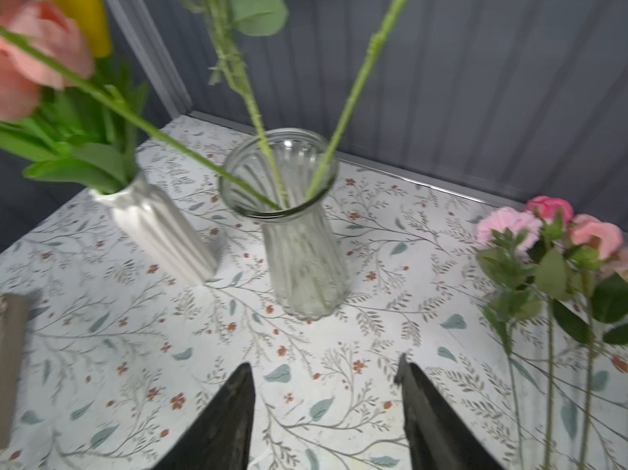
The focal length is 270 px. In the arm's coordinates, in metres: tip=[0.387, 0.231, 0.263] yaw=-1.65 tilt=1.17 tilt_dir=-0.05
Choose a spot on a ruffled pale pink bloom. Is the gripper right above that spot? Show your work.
Ruffled pale pink bloom: at (507, 218)
Going straight down, the gripper lands at: (349, 440)
Offset right in the picture: about 0.225 m
Offset up in the picture: about 0.225 m
Picture right, in the arm's axes = (cos(yaw), sin(yaw)) = (cos(-1.65), sin(-1.65)) = (-0.079, -0.997)
Picture up, in the arm's axes = (-sin(yaw), cos(yaw)) = (0.997, -0.079)
Move = offset right * picture right + offset up * picture up = 0.225 * (-0.079, -0.997) + 0.225 * (0.997, -0.079) = (0.207, -0.242) m
Goal = tip + move = (0.387, 0.231) + (0.207, -0.242) = (0.594, -0.011) m
Length of the move = sqrt(0.207^2 + (-0.242)^2) = 0.318 m
Lined up (within 0.02 m)? 0.318 >= 0.02, so no
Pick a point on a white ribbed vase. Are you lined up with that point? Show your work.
White ribbed vase: at (145, 213)
Going straight down, the gripper lands at: (349, 440)
Offset right in the picture: about -0.209 m
Offset up in the picture: about 0.172 m
Picture right, in the arm's axes = (cos(yaw), sin(yaw)) = (cos(-1.65), sin(-1.65)) = (-0.079, -0.997)
Picture up, in the arm's axes = (-sin(yaw), cos(yaw)) = (0.997, -0.079)
Move = offset right * picture right + offset up * picture up = -0.209 * (-0.079, -0.997) + 0.172 * (0.997, -0.079) = (0.188, 0.195) m
Goal = tip + move = (0.387, 0.231) + (0.188, 0.195) = (0.575, 0.426) m
Length of the move = sqrt(0.188^2 + 0.195^2) = 0.271 m
Lined up (within 0.02 m)? 0.271 >= 0.02, so no
